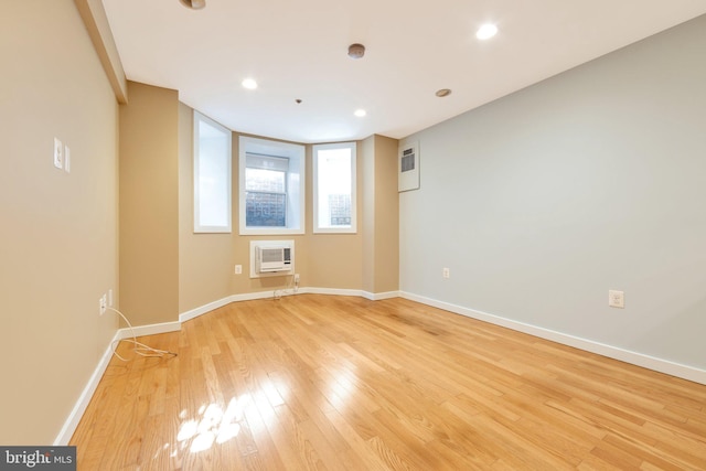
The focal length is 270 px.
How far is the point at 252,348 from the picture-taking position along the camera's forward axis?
2240 mm

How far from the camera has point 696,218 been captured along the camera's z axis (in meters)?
1.73

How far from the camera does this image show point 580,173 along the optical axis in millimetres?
2219

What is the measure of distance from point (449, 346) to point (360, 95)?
2466 mm

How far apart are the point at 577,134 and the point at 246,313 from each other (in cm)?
366

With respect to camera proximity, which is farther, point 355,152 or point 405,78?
point 355,152

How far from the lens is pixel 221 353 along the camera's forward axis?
2129 millimetres

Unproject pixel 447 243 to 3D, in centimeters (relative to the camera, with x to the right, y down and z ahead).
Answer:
(115, 9, 335)

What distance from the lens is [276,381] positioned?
5.66ft

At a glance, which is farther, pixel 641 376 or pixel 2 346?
pixel 641 376

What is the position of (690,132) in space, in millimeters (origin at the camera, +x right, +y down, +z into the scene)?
(2153, -655, 1749)

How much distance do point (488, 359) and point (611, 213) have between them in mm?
1435

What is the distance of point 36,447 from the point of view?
964 millimetres

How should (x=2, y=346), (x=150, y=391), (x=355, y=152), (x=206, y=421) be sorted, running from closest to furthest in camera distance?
1. (x=2, y=346)
2. (x=206, y=421)
3. (x=150, y=391)
4. (x=355, y=152)

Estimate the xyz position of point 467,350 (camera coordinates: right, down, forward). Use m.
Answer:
(0.92, 0.92, 2.20)

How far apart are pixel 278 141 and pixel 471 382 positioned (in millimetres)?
3735

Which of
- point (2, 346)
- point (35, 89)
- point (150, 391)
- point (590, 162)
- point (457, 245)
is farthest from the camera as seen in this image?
point (457, 245)

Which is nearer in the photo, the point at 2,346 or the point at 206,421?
the point at 2,346

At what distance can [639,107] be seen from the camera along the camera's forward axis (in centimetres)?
194

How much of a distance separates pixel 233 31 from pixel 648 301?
11.1 feet

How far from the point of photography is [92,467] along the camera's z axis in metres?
1.07

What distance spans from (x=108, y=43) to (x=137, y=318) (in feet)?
6.93

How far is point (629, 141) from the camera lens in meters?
1.98
